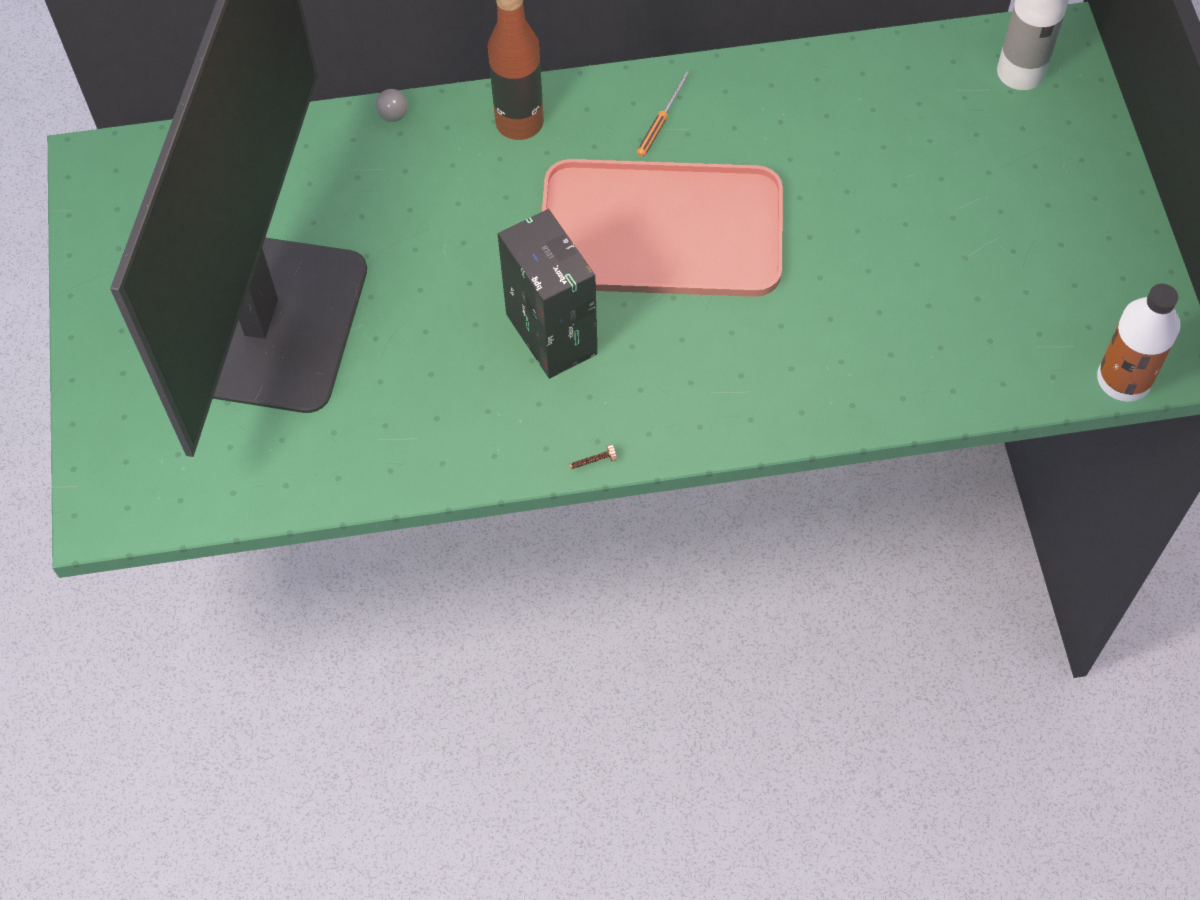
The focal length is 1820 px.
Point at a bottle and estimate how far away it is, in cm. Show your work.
Position in the image: (1140, 345)
Opposite edges: (1116, 328), (1167, 354)
Apparent size = √((1167 - 1116)² + (354 - 328)²) = 57 px
Actual size ≈ 6.0 cm
Depth = focal length · actual size / apparent size = 1820 · 6.0 / 57 = 191.6 cm
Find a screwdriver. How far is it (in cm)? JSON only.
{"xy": [658, 122], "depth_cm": 221.4}
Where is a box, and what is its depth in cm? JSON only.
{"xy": [549, 293], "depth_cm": 191.8}
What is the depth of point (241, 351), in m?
2.07
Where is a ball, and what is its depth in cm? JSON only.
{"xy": [391, 105], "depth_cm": 220.3}
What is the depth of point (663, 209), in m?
2.16
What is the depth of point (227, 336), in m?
1.91
